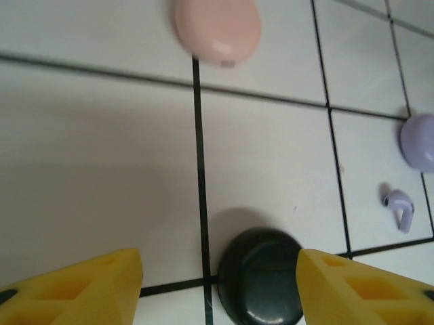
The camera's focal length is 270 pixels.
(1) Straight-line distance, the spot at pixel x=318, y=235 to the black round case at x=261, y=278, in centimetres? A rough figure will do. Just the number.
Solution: 6
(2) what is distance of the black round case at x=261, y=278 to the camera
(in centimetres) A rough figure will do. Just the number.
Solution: 13
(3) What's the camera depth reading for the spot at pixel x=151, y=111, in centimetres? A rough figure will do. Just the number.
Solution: 13
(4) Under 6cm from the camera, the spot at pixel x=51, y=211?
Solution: no
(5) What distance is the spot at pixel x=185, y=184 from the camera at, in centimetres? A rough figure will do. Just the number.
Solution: 13
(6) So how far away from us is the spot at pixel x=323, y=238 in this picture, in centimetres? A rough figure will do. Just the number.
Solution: 16
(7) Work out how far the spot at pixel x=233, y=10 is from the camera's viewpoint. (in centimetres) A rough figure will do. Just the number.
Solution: 15
